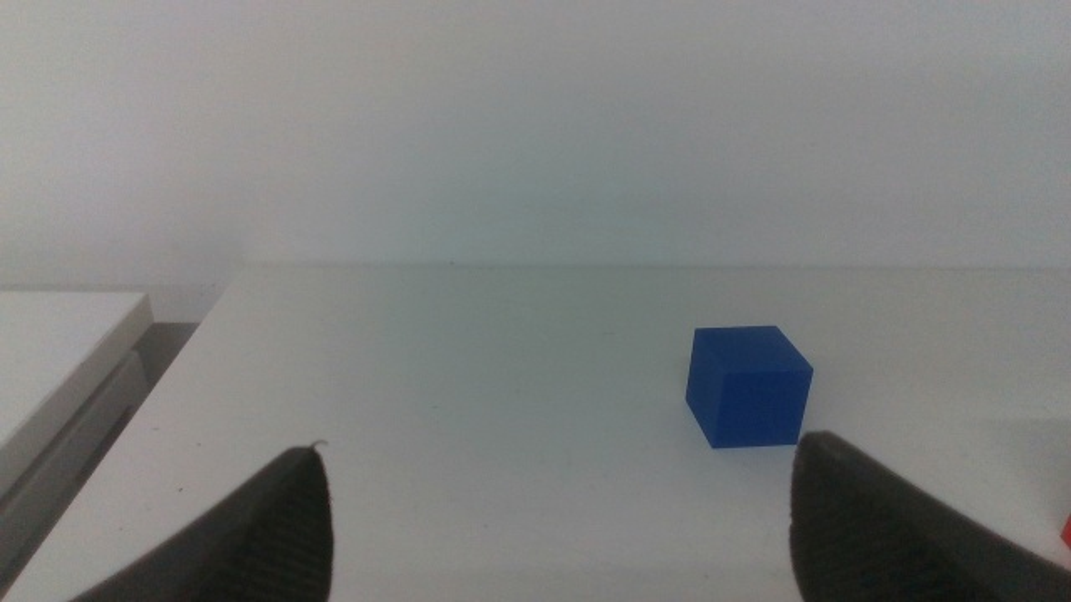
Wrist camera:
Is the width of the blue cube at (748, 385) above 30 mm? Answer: Yep
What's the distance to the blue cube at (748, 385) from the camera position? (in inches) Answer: ~16.2 in
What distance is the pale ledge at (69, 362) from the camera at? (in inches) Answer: ~19.6 in
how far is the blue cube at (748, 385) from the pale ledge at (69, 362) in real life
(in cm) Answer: ~42.9 cm
